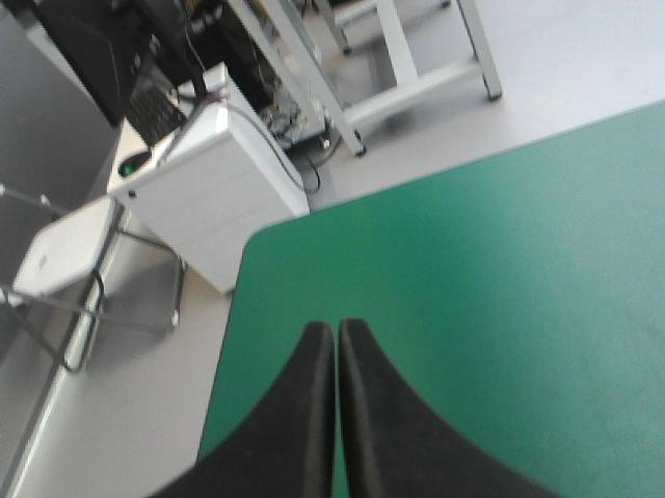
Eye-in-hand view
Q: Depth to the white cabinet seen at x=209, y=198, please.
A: 58.7 in
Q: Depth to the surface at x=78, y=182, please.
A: 114.4 in
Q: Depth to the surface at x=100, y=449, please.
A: 63.6 in
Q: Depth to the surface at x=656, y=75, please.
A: 55.8 in
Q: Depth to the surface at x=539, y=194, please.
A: 19.6 in
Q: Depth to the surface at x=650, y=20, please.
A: 62.0 in
